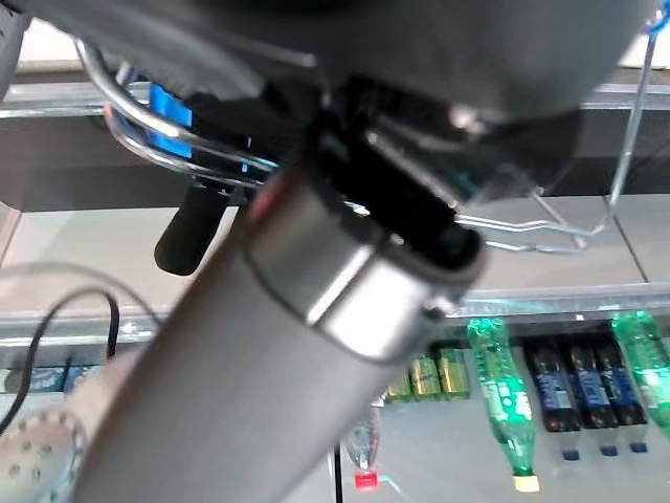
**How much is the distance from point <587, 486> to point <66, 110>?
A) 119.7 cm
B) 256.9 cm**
A)

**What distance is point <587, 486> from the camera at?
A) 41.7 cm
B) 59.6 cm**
B)

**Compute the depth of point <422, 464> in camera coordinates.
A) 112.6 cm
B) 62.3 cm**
B)

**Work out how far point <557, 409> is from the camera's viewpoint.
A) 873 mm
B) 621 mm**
B)

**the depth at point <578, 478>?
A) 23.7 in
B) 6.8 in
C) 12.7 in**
A)

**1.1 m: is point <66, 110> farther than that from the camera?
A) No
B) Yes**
A)

